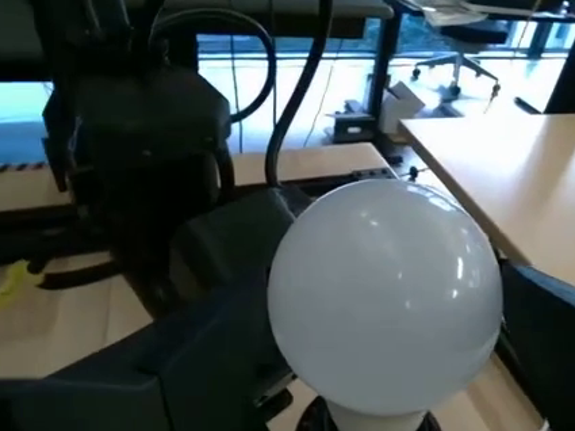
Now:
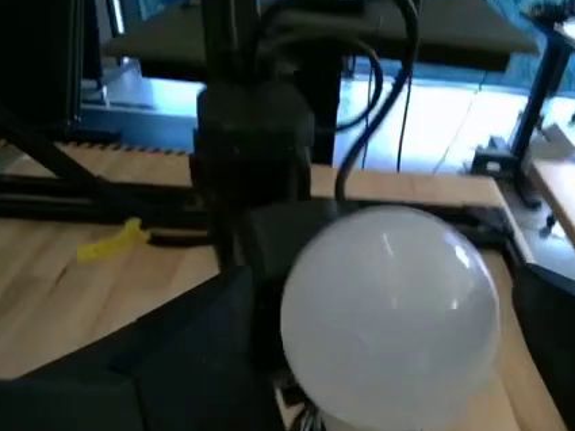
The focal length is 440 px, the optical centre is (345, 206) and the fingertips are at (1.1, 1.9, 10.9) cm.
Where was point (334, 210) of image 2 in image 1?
[281, 200]
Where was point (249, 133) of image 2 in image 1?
[156, 130]
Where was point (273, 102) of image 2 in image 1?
[172, 91]
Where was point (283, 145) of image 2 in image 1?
[199, 139]
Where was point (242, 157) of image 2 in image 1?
[150, 160]
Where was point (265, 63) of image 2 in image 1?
[156, 47]
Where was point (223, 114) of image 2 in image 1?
[116, 113]
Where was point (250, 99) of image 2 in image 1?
[145, 91]
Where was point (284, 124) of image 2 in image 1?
[198, 113]
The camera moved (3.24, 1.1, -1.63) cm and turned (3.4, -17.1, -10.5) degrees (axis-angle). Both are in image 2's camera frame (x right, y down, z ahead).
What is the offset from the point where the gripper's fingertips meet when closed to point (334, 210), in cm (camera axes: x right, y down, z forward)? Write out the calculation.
Same point in image 1: (281, 200)
Lens distortion: small
Without the rotation = (281, 200) rotated by (-3.4, 17.1, 10.5) degrees = (412, 227)
Shift in x = 412 - 334 = 78 px
Pixels from centre = 412 - 345 = 67 px
Depth = (focal length · move right - pixels from centre · move ahead) / shift = (440 · 3.24 - 67 · (-1.63)) / 78 = (1425.6 - (-109.21)) / 78 = 1534.81 / 78 = 19.7 cm
Right of the camera = (x - centre x) · depth / focal length = (334 - 345) · 19.7 / 440 = -0.5 cm
Down from the camera = (y - centre y) · depth / focal length = (210 - 206) · 19.7 / 440 = 0.2 cm
Offset = (right, down, depth) - fingertips = (-0.5, 0.2, 19.7) - (1.1, 1.9, 10.9) = (-1.6, -1.7, 8.8) cm
Between the fingers? no
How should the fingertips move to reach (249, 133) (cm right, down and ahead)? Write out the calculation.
Same point in image 1: (156, 130)
Lens distortion: small
Without the rotation = (156, 130) rotated by (-3.4, 17.1, 10.5) degrees = (311, 142)
Shift in x = 311 - 249 = 62 px
Pixels from centre = 311 - 345 = -34 px
Depth = (focal length · move right - pixels from centre · move ahead) / shift = (440 · 3.24 - (-34) · (-1.63)) / 62 = (1425.6 - 55.42) / 62 = 1370.18 / 62 = 22.1 cm
Right of the camera = (x - centre x) · depth / focal length = (249 - 345) · 22.1 / 440 = -4.8 cm
Down from the camera = (y - centre y) · depth / focal length = (133 - 206) · 22.1 / 440 = -3.7 cm
Offset = (right, down, depth) - fingertips = (-4.8, -3.7, 22.1) - (1.1, 1.9, 10.9) = (-5.9, -5.6, 11.2) cm
Between the fingers? no
